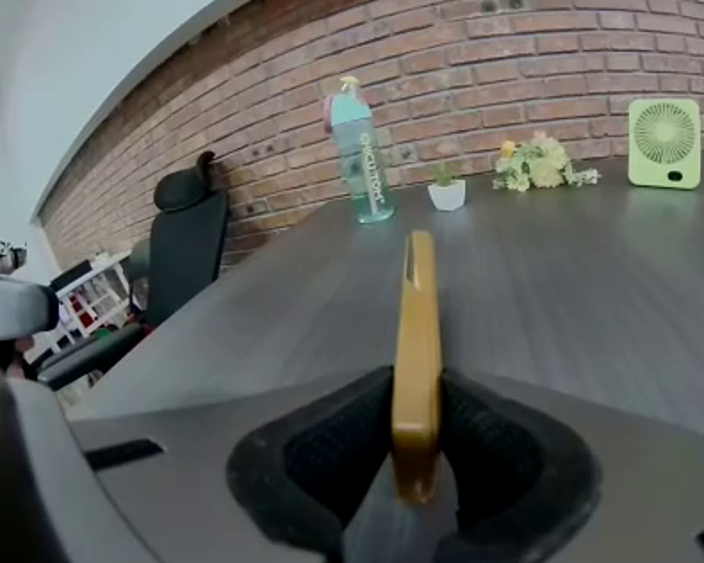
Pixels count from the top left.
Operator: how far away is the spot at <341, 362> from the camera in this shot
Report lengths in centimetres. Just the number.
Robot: 21.8
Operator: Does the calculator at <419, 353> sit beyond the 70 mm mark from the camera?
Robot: yep
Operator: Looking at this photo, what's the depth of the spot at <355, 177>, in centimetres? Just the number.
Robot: 47.3
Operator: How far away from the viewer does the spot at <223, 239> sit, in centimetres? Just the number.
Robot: 79.2
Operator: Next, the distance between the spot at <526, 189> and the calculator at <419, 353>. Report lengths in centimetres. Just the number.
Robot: 48.4
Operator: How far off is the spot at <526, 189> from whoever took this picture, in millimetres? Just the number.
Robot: 424
